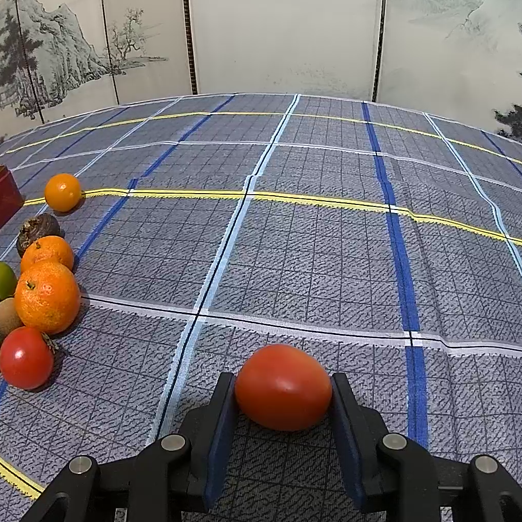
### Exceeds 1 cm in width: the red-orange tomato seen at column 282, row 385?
yes

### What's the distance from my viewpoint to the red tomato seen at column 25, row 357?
10.9 cm

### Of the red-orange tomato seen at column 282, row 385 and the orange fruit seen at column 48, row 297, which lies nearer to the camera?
the red-orange tomato

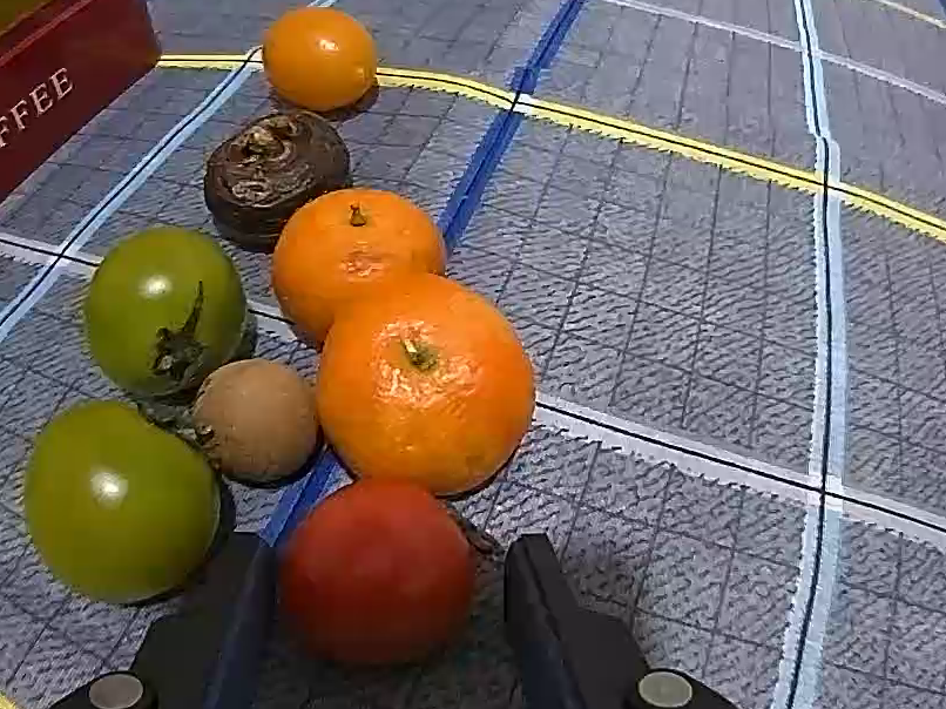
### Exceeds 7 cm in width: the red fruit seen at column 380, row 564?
no

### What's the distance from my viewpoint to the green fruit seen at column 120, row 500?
11.1 cm

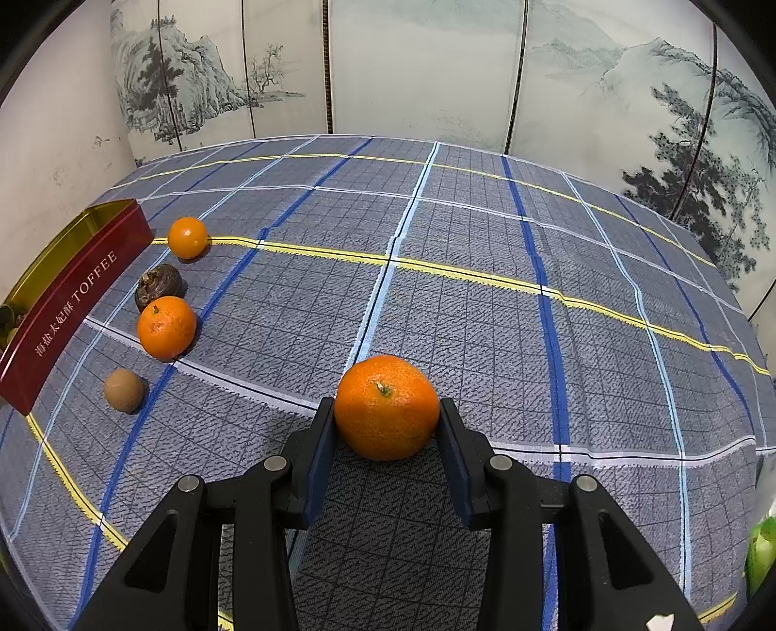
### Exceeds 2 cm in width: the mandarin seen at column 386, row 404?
yes

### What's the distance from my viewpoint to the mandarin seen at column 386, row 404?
9.8 cm

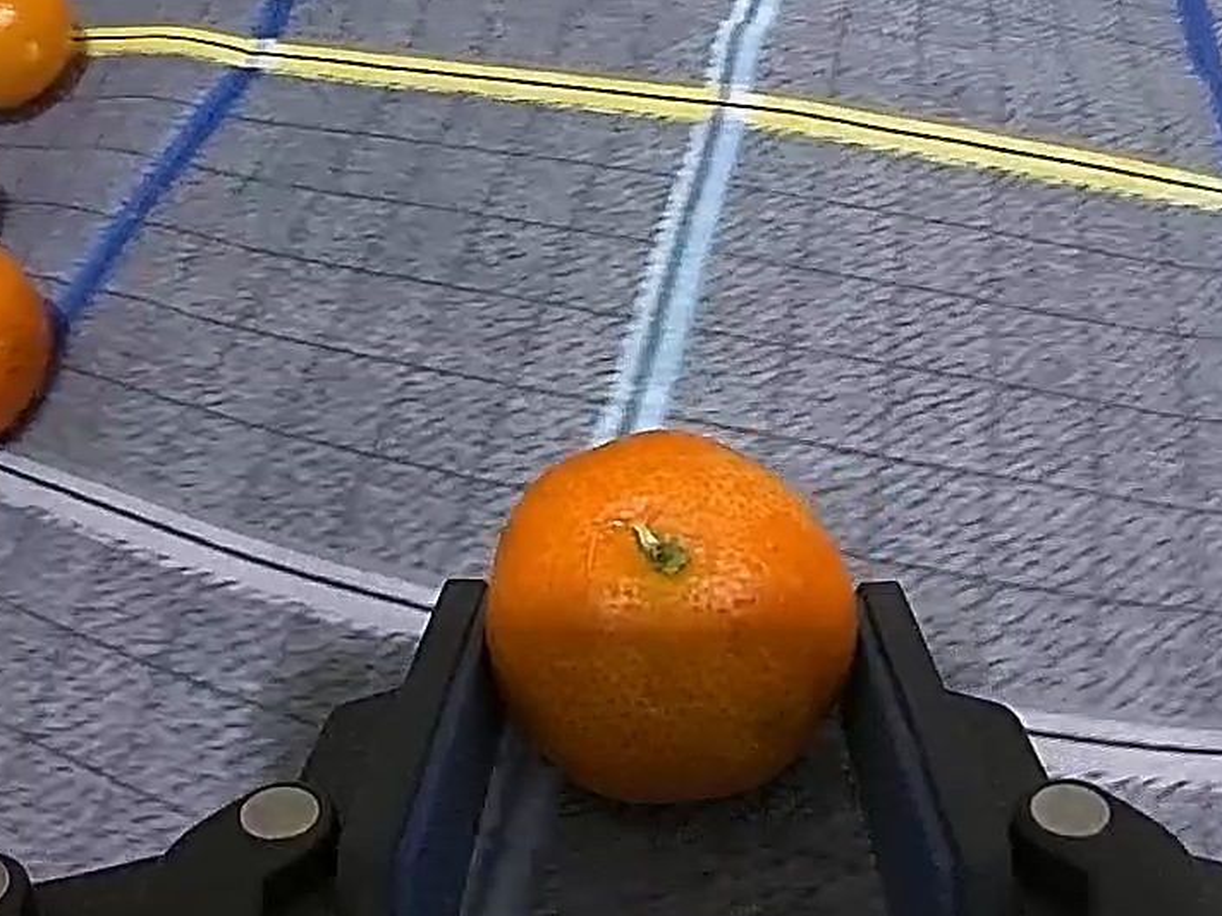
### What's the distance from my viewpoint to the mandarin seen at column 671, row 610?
9.8 cm

